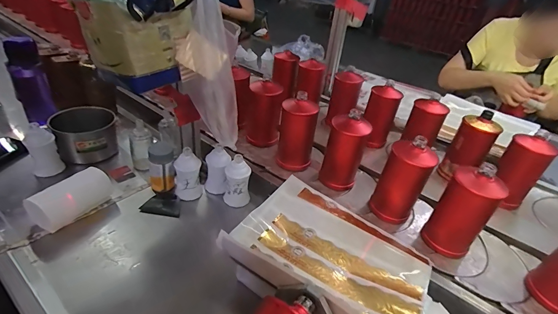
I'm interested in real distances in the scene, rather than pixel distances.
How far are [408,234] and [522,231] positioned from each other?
287mm

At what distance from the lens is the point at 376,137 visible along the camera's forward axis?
88.9cm

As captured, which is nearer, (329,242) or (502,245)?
(329,242)

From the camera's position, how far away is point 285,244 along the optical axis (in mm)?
537

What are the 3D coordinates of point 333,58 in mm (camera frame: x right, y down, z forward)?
(206, -372, 1135)

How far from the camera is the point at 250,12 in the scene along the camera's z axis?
190.7 centimetres

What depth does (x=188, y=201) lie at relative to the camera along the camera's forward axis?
2.233 feet

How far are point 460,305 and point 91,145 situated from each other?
0.82 metres

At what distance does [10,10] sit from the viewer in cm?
157.7

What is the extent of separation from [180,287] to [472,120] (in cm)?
75.0

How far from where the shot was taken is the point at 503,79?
1051 millimetres

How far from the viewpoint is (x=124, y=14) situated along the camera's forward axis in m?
0.44

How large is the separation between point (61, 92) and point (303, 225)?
0.88 meters

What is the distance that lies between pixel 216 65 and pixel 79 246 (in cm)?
41.2

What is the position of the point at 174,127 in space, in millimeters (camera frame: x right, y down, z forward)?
(-264, -75, 759)

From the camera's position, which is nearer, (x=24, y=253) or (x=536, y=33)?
(x=24, y=253)

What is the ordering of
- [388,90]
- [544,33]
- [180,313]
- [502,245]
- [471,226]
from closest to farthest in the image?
1. [180,313]
2. [471,226]
3. [502,245]
4. [388,90]
5. [544,33]

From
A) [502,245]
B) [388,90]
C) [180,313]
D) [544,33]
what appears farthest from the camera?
[544,33]

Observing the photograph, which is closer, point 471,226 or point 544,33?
point 471,226

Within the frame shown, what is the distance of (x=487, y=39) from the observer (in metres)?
1.17

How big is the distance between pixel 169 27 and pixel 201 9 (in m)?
0.06

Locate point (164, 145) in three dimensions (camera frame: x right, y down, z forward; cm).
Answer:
(-24.6, -2.5, 64.8)

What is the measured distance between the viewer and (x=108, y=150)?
0.75m
